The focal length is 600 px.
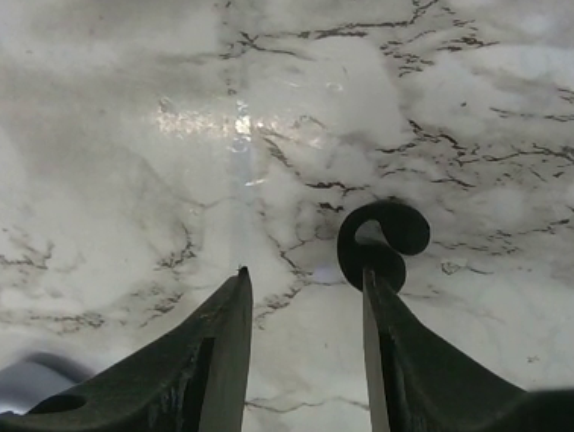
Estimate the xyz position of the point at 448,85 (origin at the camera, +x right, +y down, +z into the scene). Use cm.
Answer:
(3.9, -3.1, 14.2)

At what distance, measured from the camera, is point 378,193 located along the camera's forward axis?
0.525 ft

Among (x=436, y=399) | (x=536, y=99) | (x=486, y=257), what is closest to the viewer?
(x=436, y=399)

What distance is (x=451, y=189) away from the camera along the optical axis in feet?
0.502

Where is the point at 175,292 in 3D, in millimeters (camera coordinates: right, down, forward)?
(-36, 25, 197)

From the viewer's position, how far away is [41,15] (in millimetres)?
167

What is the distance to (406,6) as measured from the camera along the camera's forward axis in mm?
137

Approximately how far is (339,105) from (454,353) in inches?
3.08

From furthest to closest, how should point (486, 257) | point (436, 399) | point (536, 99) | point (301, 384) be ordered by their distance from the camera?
point (301, 384)
point (486, 257)
point (536, 99)
point (436, 399)

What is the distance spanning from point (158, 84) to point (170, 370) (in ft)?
0.317

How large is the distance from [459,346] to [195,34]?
115 mm

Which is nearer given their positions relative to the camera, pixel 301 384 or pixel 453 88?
pixel 453 88

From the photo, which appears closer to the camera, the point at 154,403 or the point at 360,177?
the point at 154,403

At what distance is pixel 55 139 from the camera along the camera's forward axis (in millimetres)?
184

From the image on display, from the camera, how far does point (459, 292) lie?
0.166 metres

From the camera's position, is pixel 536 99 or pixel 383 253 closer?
pixel 536 99

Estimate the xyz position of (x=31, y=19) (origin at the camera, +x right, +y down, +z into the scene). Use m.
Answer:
(-0.070, -0.054, 0.168)

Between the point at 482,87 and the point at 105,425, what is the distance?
0.372 feet

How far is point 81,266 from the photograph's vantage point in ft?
0.672

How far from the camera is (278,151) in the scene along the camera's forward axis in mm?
163

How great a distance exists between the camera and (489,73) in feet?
0.451

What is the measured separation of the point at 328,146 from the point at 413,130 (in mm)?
23
